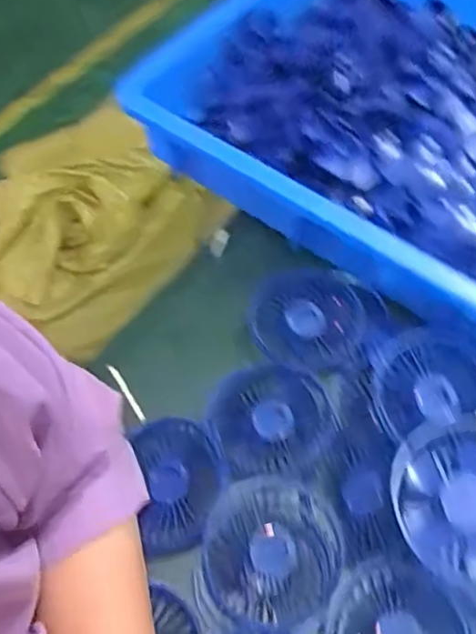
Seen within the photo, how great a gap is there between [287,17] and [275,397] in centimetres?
39.3

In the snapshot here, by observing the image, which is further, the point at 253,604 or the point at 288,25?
the point at 288,25

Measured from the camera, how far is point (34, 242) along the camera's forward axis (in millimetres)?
1144

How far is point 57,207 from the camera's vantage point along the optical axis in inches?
44.20

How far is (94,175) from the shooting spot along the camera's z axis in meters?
1.111

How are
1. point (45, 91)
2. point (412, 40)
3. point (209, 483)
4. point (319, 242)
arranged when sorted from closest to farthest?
point (209, 483), point (319, 242), point (412, 40), point (45, 91)

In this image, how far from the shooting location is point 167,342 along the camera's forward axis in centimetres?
55.3

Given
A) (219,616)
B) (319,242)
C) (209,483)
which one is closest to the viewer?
(219,616)

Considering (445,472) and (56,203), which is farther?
(56,203)

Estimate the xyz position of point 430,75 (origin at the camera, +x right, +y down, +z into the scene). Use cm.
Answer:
(18.0, -22.6, 57.6)

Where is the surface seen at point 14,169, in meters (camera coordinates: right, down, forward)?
(-0.426, -0.280, 1.153)

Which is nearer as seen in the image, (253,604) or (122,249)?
(253,604)

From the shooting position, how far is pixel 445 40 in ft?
1.939

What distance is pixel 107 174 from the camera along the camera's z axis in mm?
1114

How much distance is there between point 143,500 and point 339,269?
235mm

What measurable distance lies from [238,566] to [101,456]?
115mm

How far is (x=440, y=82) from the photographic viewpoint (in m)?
0.574

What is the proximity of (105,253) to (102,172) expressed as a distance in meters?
0.150

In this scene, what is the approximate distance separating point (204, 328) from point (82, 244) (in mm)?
675

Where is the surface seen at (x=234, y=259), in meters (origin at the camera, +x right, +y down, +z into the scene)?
(-0.003, -0.049, 0.526)

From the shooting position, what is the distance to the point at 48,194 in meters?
1.113

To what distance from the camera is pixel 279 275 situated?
515 mm

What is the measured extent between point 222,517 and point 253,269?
216 mm
